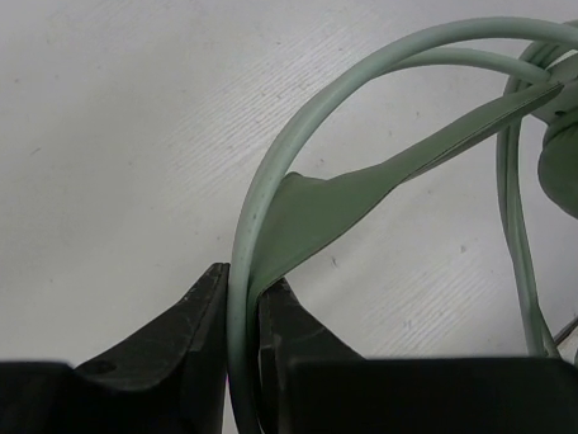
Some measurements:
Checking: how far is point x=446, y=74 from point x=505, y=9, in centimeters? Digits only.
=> 9
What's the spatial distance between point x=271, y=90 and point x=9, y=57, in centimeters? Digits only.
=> 23
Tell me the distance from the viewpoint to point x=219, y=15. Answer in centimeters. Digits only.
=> 45
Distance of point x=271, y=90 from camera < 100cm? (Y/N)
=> Y
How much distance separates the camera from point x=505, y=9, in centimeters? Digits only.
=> 48
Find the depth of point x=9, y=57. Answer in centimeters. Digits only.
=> 43
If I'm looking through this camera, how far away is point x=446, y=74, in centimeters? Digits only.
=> 47
